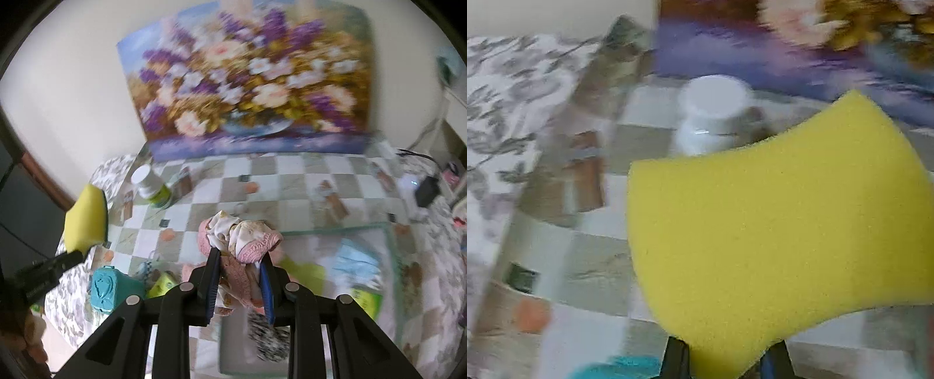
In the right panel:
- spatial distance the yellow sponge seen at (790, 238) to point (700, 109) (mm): 193
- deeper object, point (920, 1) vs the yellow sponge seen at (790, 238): point (920, 1)
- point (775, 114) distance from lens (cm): 44.5
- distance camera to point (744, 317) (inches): 4.4
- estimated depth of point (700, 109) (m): 0.294
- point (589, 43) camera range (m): 0.523
